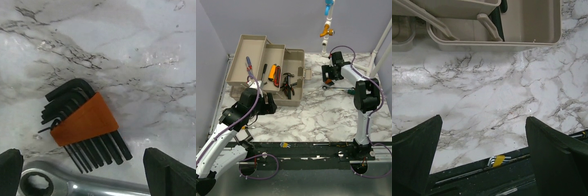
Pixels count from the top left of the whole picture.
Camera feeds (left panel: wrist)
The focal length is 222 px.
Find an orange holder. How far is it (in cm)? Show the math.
Position in the image: (81, 122)
Edge pixels: (64, 145), (109, 108)
Size in the image = √((109 − 64)² + (145 − 108)²) = 58 px
Real size ≈ 4.6 cm
Depth = focal length × real size / size in the image = 222 × 4.6 / 58 = 17.6 cm
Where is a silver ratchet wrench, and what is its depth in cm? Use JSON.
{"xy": [90, 191], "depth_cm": 19.3}
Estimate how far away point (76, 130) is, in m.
0.169
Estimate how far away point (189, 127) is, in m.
0.175
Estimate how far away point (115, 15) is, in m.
0.150
